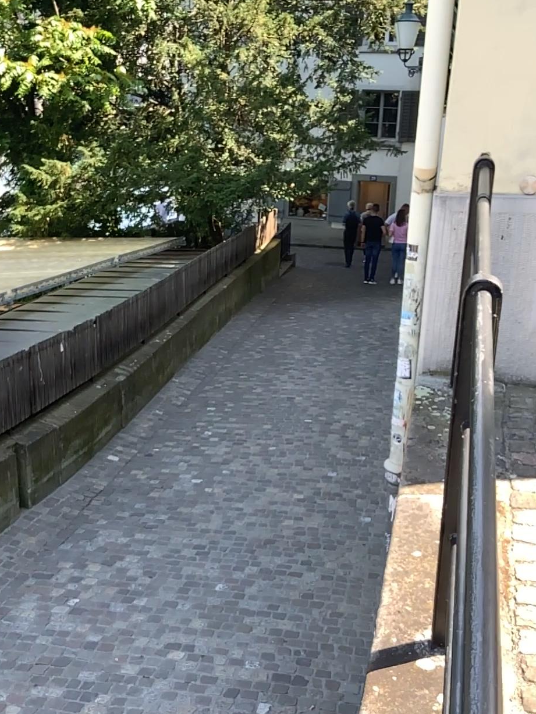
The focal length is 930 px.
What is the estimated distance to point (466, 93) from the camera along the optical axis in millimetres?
3769

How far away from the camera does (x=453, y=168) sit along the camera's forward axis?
3866 millimetres

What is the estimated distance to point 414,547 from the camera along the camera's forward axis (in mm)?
2511

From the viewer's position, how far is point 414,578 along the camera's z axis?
244cm

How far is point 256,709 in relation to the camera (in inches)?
188

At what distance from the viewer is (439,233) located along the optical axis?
4.05 metres
